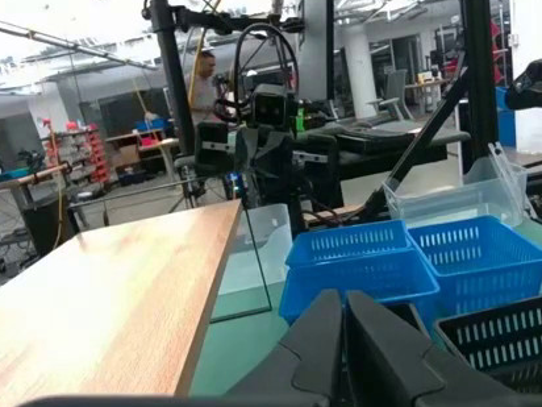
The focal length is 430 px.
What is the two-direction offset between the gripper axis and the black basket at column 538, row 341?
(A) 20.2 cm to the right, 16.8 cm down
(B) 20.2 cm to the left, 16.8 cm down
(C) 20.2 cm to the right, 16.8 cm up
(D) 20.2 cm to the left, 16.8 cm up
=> (A)
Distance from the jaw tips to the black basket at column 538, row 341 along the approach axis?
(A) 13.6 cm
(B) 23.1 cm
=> (B)
